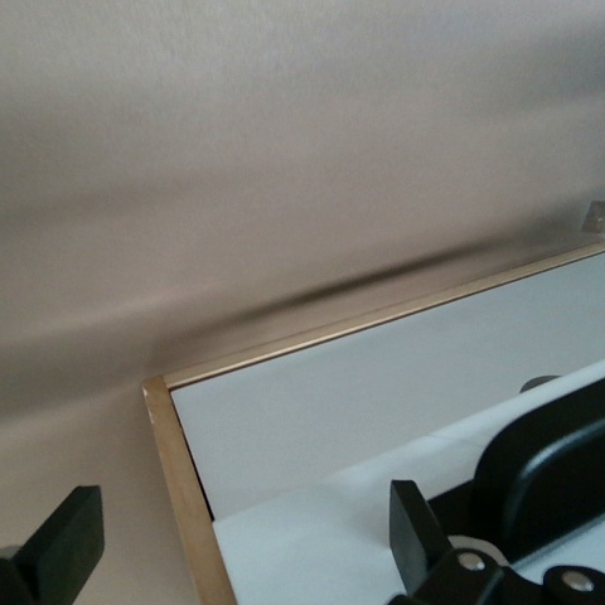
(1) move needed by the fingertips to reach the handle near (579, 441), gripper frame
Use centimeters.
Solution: right: 10.3, then up: 2.2, then back: 1.2
